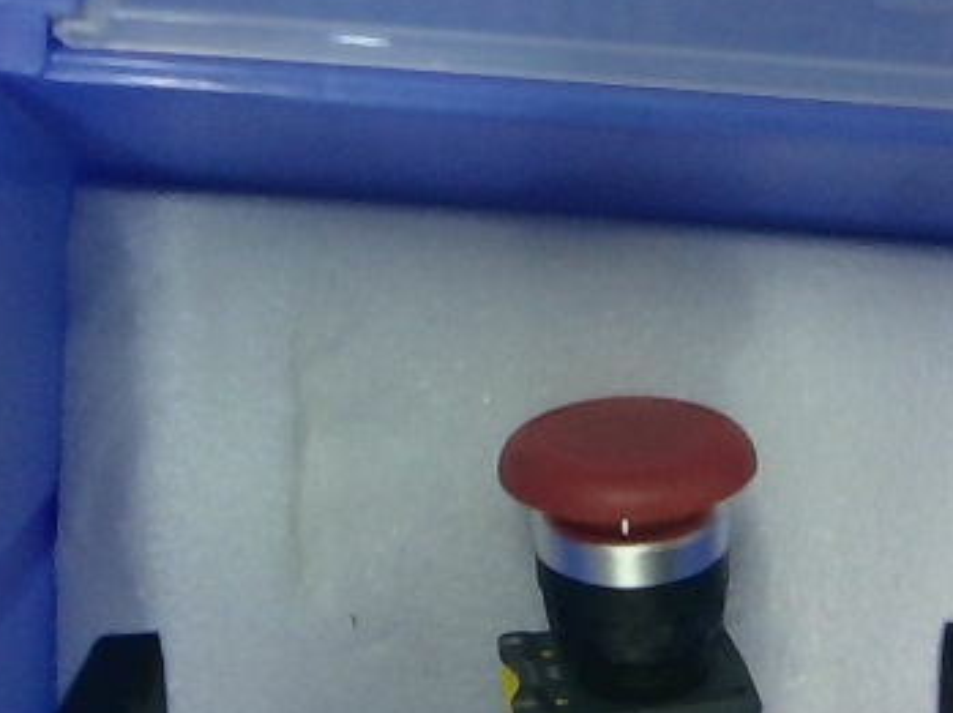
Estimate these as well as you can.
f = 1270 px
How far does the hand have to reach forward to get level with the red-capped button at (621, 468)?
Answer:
Something like 2 cm.
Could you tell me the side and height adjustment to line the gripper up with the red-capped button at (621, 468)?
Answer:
It needs 1 cm right and 2 cm up.
